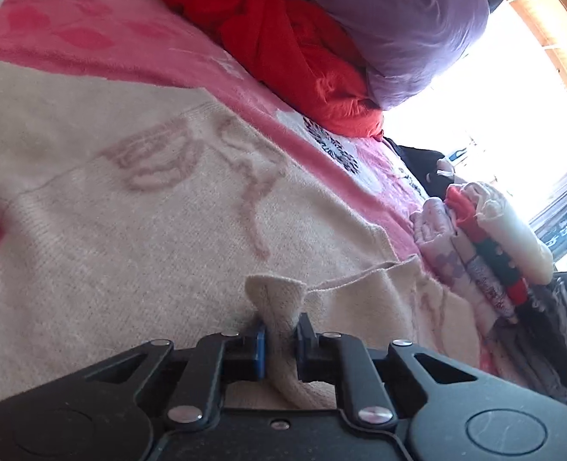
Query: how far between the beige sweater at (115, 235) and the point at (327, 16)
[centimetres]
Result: 46.3
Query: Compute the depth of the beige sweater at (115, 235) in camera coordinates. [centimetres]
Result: 12.2
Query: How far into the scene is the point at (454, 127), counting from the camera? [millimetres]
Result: 2834
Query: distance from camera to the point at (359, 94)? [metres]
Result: 0.515
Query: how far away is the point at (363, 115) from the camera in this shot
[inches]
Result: 21.1
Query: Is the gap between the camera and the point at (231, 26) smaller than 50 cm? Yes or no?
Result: yes
